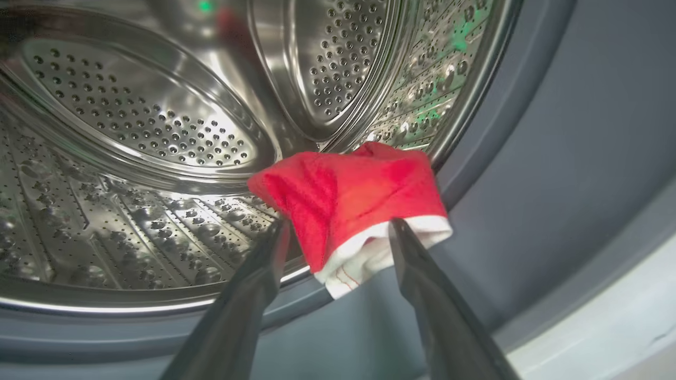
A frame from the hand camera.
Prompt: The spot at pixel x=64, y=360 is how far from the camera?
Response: approx. 133 millimeters

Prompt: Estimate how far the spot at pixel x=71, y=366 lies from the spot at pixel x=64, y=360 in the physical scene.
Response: approx. 6 millimeters

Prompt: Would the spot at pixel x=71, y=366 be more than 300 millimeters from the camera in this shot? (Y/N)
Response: N

